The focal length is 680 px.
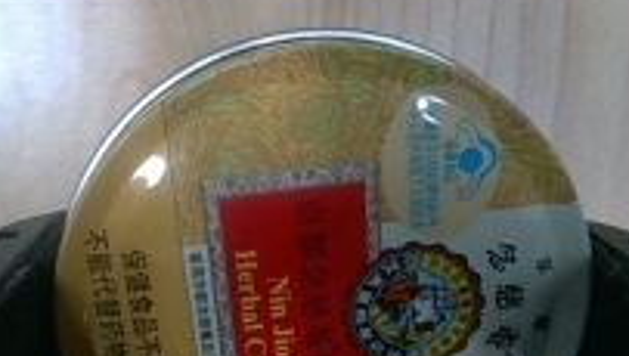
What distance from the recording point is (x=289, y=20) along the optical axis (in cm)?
16.9

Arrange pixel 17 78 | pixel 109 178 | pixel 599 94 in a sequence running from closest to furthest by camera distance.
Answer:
pixel 109 178 → pixel 17 78 → pixel 599 94

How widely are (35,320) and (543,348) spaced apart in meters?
0.07

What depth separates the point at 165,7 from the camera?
162 millimetres

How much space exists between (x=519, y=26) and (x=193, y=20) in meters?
0.08

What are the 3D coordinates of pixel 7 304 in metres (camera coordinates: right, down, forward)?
(-0.034, 0.014, 0.071)

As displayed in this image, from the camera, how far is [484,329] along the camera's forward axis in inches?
3.41

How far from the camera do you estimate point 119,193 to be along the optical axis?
0.253ft

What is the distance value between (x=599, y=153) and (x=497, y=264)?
12.7cm

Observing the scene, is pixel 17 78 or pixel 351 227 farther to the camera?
pixel 17 78

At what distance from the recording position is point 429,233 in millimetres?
83

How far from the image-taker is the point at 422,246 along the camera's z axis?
0.271 feet

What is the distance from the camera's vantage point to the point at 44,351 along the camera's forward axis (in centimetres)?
8.2

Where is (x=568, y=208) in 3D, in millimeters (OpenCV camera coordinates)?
(31, 4, 87)

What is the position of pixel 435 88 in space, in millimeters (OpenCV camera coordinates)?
(13, -10, 79)

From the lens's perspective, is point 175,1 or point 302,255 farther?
point 175,1

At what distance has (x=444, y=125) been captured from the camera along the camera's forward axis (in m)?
0.08

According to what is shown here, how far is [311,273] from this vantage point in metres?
0.08

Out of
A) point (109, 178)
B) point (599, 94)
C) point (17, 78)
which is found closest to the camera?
point (109, 178)

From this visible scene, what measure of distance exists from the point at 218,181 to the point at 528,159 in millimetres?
37

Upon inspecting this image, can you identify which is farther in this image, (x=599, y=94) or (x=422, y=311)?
(x=599, y=94)
